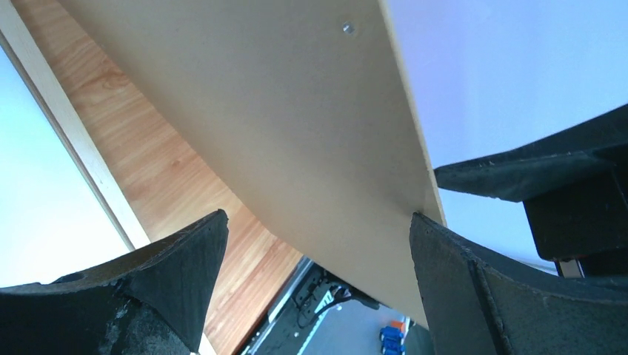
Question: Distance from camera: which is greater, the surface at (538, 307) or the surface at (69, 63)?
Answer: the surface at (69, 63)

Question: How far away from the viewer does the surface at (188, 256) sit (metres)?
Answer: approximately 0.104 meters

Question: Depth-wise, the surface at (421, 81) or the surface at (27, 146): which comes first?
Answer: the surface at (27, 146)

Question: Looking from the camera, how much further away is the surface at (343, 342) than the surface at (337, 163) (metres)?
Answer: approximately 0.524 meters

